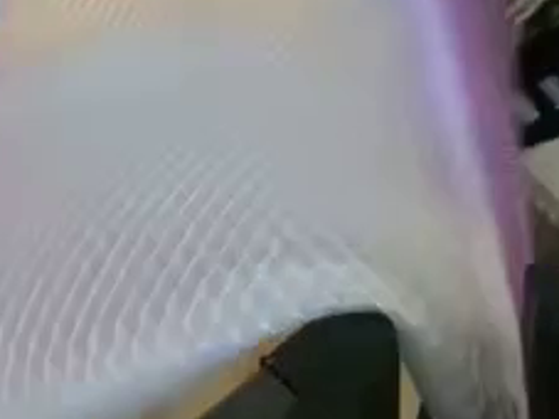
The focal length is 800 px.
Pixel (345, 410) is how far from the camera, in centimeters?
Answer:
Approx. 6.6 cm.
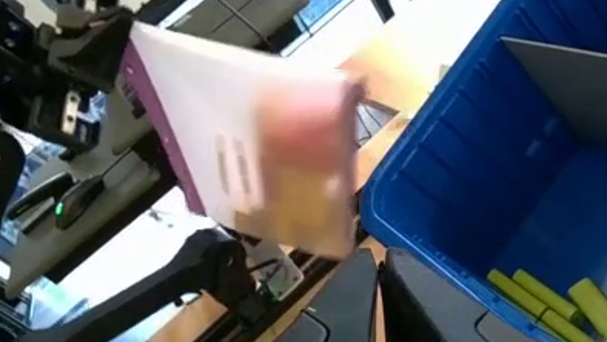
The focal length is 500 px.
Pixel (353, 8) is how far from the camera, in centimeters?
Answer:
Approx. 329.8 cm.
